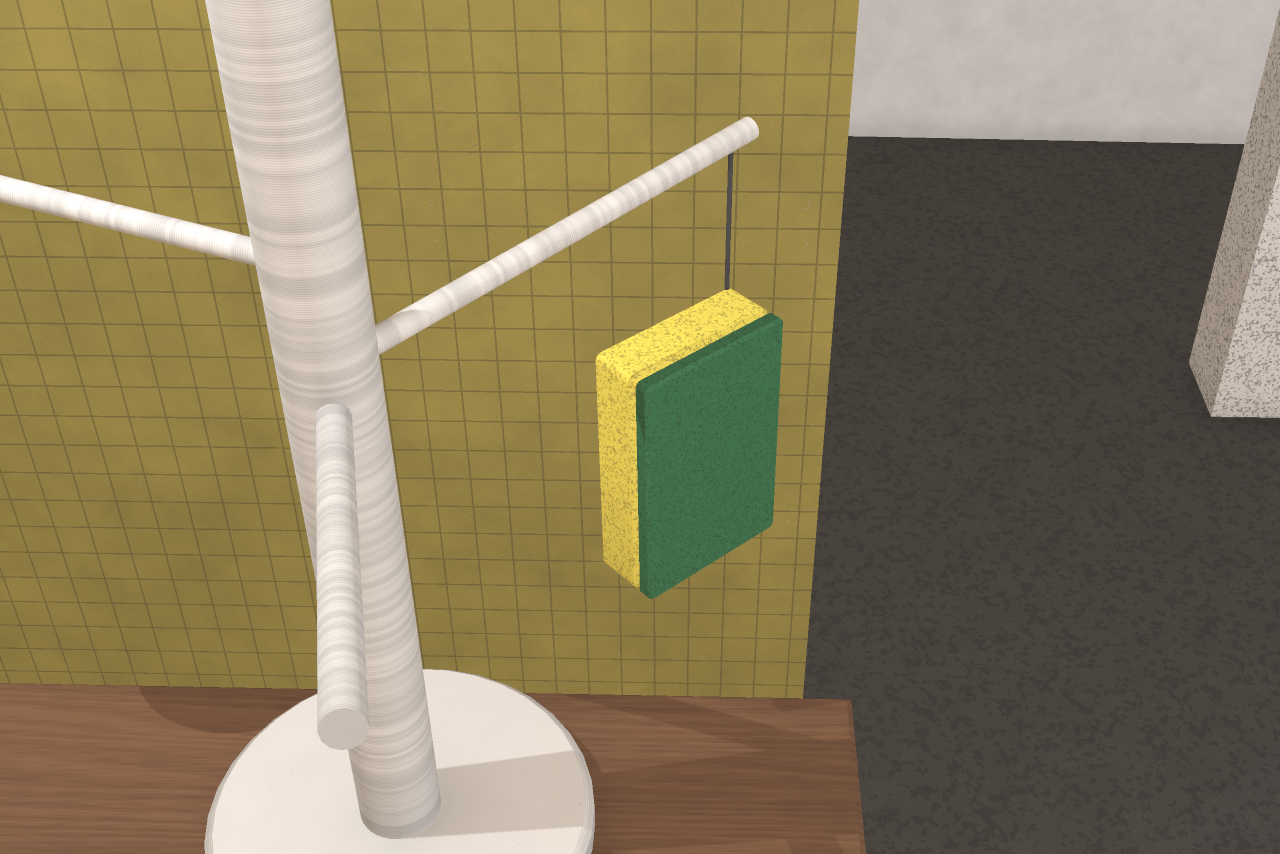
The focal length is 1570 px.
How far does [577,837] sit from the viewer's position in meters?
0.50

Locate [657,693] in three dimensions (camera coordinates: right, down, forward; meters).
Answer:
(0.011, 0.161, 0.946)

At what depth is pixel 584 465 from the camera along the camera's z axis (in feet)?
2.75

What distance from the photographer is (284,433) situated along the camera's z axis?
0.83 m

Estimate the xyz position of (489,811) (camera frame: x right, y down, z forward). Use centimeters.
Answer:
(-4.9, 12.6, 51.2)

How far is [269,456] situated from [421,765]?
38.5 cm

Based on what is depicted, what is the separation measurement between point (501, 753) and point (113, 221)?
22.9 cm

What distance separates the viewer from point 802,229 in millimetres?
742

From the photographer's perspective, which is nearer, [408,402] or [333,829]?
[333,829]

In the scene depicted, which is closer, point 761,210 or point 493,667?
point 761,210

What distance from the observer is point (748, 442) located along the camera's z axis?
0.51 meters

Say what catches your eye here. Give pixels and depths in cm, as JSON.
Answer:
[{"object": "sponge", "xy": [688, 439], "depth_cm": 48.4}]

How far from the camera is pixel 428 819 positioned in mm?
505

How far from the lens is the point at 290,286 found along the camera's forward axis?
373 mm

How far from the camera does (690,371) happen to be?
0.47m

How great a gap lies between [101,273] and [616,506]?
38.5 cm

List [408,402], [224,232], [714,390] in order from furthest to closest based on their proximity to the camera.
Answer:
[408,402], [714,390], [224,232]

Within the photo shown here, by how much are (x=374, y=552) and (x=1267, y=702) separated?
146.5 cm
